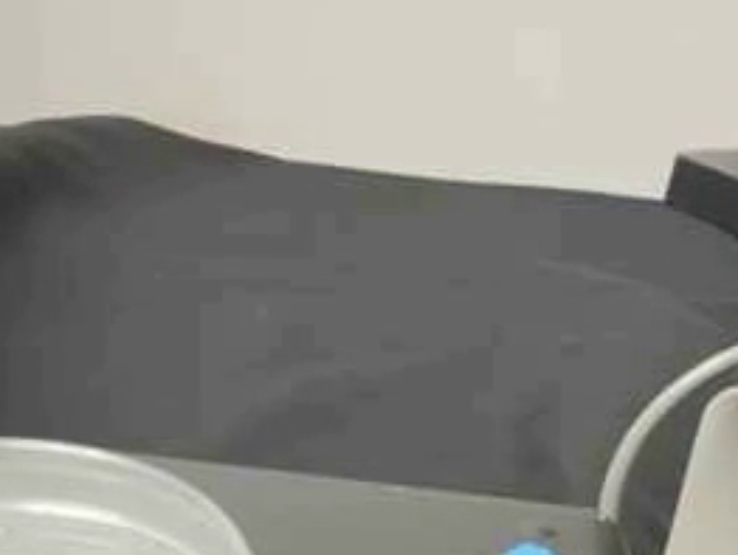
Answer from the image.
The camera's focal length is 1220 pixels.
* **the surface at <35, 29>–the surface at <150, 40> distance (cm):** 10.2
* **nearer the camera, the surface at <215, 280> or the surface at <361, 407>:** surface at <361, 407>
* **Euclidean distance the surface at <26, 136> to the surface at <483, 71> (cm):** 37.5
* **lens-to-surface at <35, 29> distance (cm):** 109.8
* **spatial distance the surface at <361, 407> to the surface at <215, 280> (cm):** 19.4
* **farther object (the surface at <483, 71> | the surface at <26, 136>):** surface at <483, 71>
